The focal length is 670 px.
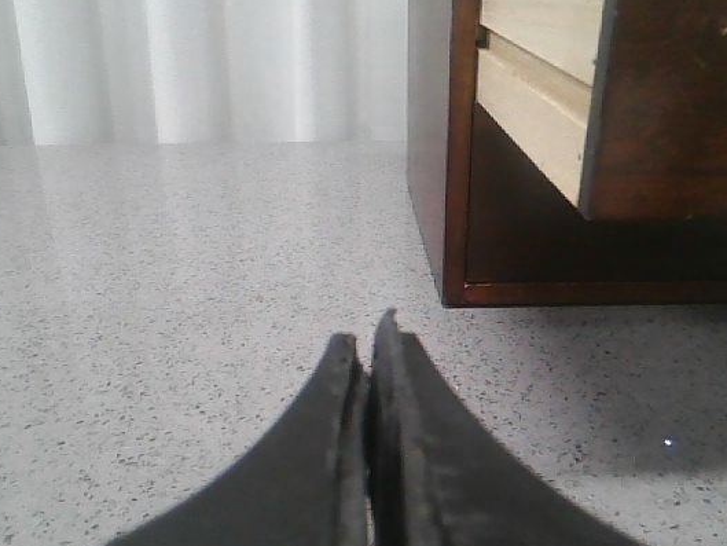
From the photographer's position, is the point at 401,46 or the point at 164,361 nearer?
the point at 164,361

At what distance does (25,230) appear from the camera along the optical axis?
1.687 ft

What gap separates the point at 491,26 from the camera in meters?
0.297

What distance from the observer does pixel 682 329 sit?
34.9 centimetres

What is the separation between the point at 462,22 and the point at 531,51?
8.6 cm

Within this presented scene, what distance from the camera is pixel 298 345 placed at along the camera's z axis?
13.45 inches

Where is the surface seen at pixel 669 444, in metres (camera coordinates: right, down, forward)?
(0.119, 0.066, 0.266)

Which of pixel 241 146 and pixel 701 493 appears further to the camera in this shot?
pixel 241 146

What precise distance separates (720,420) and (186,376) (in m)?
0.232

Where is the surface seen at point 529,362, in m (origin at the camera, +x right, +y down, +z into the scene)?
(0.079, 0.042, 0.323)

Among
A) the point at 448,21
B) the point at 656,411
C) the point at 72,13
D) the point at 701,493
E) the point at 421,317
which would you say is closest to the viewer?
the point at 701,493

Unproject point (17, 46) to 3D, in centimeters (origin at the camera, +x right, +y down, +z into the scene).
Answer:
(-37.5, -24.6, 72.8)

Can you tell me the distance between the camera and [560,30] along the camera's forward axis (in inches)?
8.05

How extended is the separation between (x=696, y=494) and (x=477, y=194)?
170 millimetres

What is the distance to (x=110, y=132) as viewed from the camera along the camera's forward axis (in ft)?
2.530

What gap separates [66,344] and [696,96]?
0.306 m

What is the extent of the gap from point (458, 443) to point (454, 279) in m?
0.294

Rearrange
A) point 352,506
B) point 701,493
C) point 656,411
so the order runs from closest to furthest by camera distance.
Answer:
point 352,506 < point 701,493 < point 656,411

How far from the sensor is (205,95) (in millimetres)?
754

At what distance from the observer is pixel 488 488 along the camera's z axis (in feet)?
0.223

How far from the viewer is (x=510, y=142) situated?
33.6 cm

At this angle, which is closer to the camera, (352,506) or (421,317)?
(352,506)

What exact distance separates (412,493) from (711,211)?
0.495 feet
